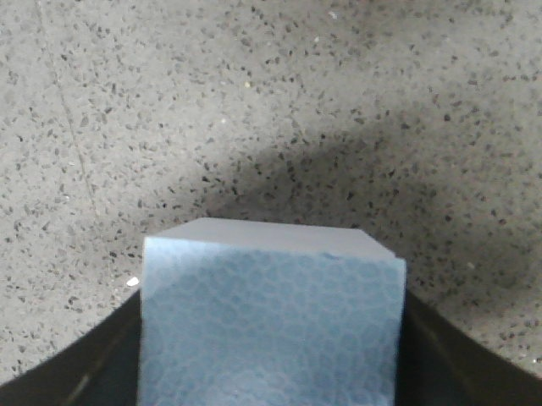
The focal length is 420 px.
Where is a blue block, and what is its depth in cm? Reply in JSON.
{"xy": [266, 315], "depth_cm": 8.9}
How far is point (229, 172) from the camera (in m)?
0.155
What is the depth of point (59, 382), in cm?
6.9
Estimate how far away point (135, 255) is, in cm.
15.8
